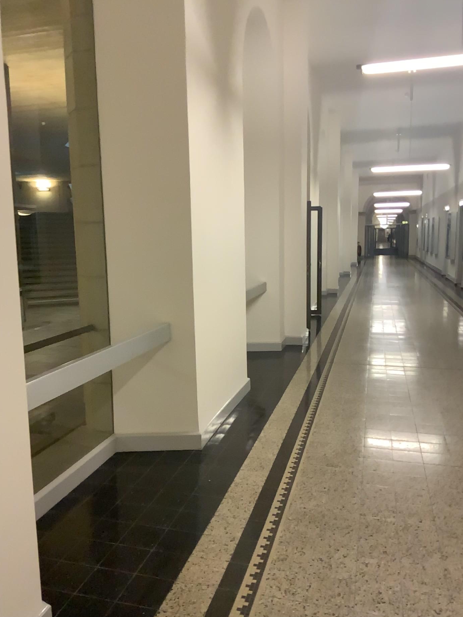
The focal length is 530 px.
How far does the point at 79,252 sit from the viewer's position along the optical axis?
12.9 feet

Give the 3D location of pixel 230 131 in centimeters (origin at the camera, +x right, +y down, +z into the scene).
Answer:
(-1, -161, 486)

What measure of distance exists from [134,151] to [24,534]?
8.45 feet

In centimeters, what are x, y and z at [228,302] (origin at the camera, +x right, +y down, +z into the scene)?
(-3, -5, 491)

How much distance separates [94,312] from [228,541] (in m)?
1.96

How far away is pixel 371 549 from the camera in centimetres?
267

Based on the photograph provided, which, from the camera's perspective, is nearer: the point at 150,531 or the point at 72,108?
the point at 150,531

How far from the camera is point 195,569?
8.28 ft

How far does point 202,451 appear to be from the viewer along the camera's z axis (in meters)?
3.90

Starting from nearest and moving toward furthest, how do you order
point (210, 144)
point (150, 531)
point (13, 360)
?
point (13, 360) → point (150, 531) → point (210, 144)

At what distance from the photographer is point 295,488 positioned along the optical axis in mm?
3320

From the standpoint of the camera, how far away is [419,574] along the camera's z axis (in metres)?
2.48

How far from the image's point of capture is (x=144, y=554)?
2.64 m

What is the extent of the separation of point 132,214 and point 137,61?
3.39 ft

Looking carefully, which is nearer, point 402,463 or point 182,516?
point 182,516

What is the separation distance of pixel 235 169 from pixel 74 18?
185 centimetres

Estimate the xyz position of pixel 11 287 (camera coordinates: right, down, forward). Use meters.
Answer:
(-0.79, -0.08, 1.90)

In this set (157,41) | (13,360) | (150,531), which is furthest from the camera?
(157,41)

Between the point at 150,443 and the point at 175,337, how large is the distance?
811 mm

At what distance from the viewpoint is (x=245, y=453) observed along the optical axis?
3.85 meters

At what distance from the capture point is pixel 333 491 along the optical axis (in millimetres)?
3275

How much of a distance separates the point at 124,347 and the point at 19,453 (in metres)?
1.24

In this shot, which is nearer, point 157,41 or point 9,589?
point 9,589
